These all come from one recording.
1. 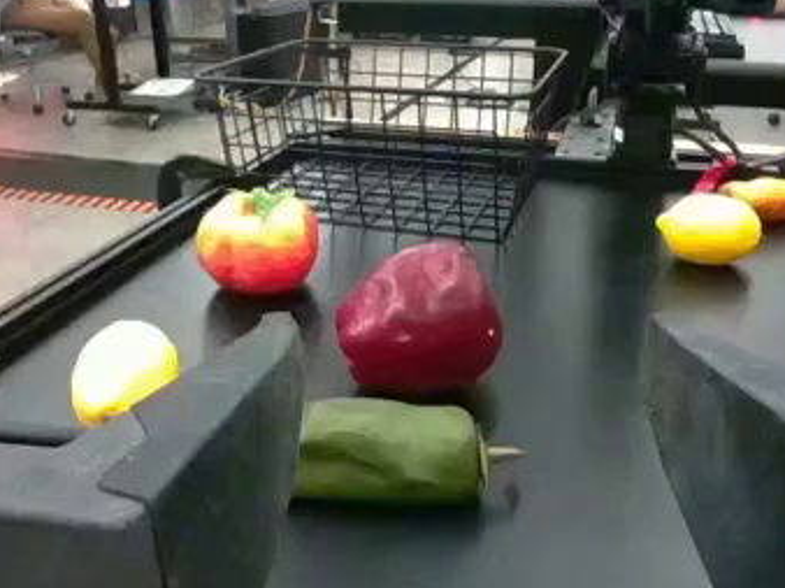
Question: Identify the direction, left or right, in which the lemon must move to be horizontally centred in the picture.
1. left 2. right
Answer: 1

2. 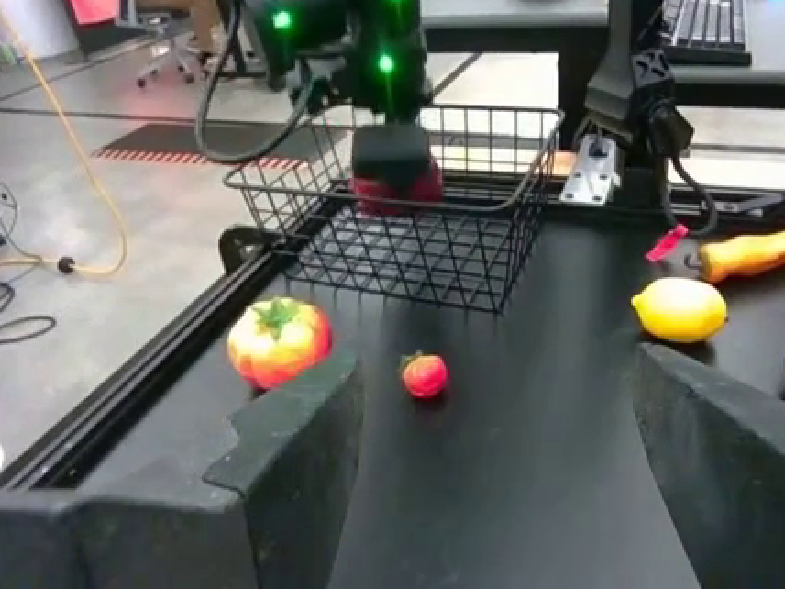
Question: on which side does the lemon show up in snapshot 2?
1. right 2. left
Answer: 1

